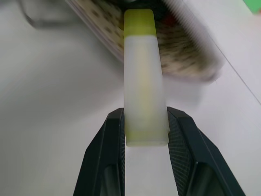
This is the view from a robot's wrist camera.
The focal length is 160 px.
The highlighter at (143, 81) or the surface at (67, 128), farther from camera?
The surface at (67, 128).
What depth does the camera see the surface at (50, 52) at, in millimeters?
Around 155 millimeters.
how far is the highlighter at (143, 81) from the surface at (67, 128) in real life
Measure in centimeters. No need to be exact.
Around 9 centimeters.
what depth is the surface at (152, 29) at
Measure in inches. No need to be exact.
Around 4 inches.
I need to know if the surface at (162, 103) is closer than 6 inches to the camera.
Yep.
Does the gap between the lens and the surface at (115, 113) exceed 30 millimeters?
Yep.
